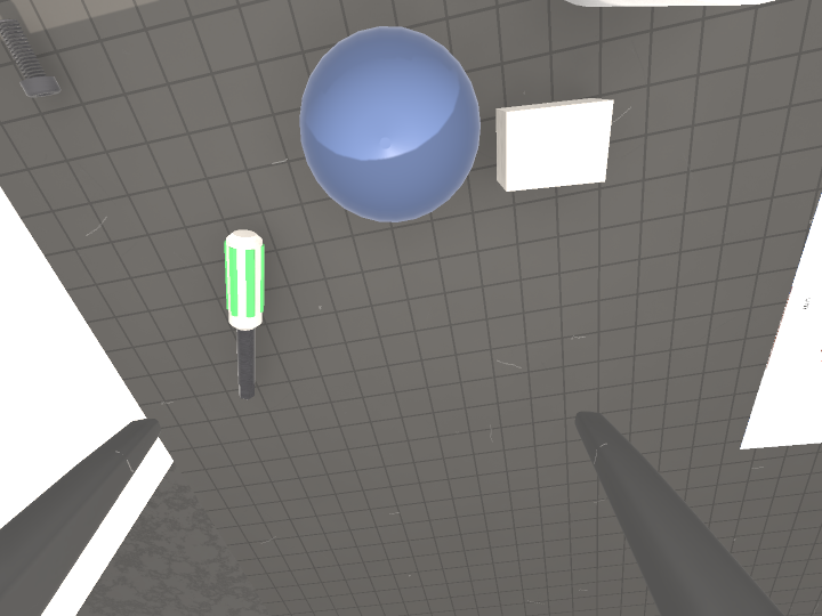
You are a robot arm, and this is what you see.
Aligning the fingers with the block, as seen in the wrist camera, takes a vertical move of 1.7 inches up.
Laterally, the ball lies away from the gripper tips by 0.1 inches to the right.
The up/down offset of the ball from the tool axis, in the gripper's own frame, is 2.0 inches up.
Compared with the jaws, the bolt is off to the left.
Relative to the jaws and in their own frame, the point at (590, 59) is 3.3 inches to the right, 2.9 inches up and 5.5 inches forward.
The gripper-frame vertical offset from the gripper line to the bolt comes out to 2.8 inches up.
